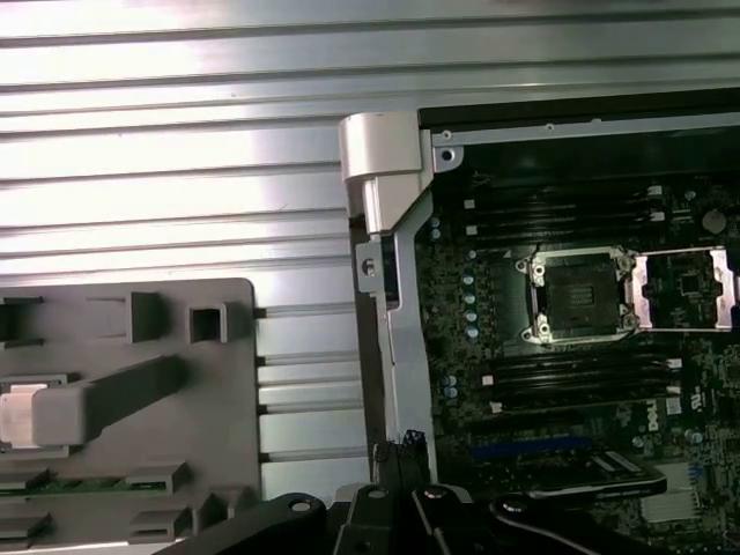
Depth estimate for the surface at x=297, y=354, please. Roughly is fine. About 38 centimetres.
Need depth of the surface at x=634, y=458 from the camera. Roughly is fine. About 33 centimetres.
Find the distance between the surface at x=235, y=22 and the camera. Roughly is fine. About 38 centimetres.
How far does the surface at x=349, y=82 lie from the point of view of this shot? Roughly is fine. About 39 centimetres.
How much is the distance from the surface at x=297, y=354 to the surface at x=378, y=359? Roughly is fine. About 7 centimetres.
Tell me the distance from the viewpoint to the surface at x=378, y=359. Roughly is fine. About 36 centimetres.
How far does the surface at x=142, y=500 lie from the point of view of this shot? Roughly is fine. About 37 centimetres.
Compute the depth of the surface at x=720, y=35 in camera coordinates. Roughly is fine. About 39 centimetres.
